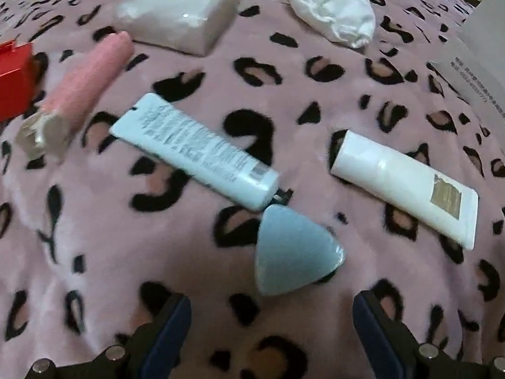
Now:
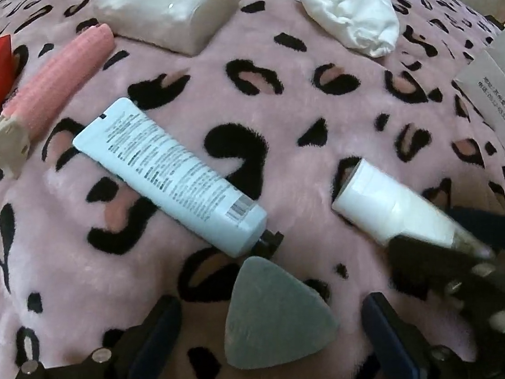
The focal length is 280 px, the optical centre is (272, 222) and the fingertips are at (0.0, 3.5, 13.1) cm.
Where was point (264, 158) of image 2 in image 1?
[272, 134]
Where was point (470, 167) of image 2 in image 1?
[444, 134]
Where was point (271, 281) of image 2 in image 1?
[289, 222]
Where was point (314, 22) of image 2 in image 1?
[303, 22]
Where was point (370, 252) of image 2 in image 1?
[364, 203]
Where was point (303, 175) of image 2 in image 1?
[304, 146]
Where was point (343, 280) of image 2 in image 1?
[344, 225]
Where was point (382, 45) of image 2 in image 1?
[361, 37]
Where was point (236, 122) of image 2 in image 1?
[247, 108]
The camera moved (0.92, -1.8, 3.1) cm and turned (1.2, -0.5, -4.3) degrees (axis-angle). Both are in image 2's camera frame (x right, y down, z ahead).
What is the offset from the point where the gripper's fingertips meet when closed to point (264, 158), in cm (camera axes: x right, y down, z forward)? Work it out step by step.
In image 1: (272, 134)
Lens distortion: small
Without the rotation = (272, 134) rotated by (-1.2, 0.5, 4.3) degrees = (281, 141)
Parallax in x = 281 - 264 = 17 px
Pixels from centre = 281 - 272 = 9 px
Depth = (focal length × move right - pixels from centre × move ahead) / parallax = (280 × 0.92 - 9 × 3.1) / 17 = (257.6 - 27.9) / 17 = 229.7 / 17 = 13.5 cm
Right of the camera = (x - centre x) × depth / focal length = (264 - 272) × 13.5 / 280 = -0.4 cm
Down from the camera = (y - centre y) × depth / focal length = (158 - 222) × 13.5 / 280 = -3.1 cm
From the fingertips = (right, down, depth) - fingertips = (-0.4, -3.1, 13.5) - (0.0, 3.5, 13.1) = (-0.4, -6.6, 0.4) cm
Is that point where the fingertips would close? no
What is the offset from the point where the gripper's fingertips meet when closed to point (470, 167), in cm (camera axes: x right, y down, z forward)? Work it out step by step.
In image 1: (444, 134)
Lens distortion: too large to triangulate
Estimated depth ≈ 15.0 cm
Right of the camera ≈ 13.2 cm
Down from the camera ≈ -3.7 cm
From the fingertips = (right, down, depth) - fingertips = (13.2, -3.7, 15.0) - (0.0, 3.5, 13.1) = (13.2, -7.2, 1.9) cm
Is that point where the fingertips would close? no
